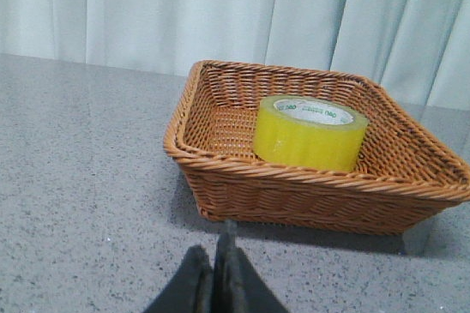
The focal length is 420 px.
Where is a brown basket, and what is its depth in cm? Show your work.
Position in the image: (328, 200)
Edges: (165, 136), (463, 161)
Apparent size = √((463 - 165)² + (161 - 136)²) = 299 px
Real size ≈ 24.0 cm
Depth = focal length · real size / apparent size = 420 · 24.0 / 299 = 33.7 cm
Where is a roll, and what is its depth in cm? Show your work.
Position in the image: (301, 131)
Edges: (256, 124), (362, 141)
Apparent size = √((362 - 256)² + (141 - 124)²) = 107 px
Real size ≈ 10.4 cm
Depth = focal length · real size / apparent size = 420 · 10.4 / 107 = 40.8 cm
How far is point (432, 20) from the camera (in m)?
0.715
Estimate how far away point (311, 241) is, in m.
0.333
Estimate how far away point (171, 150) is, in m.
0.298
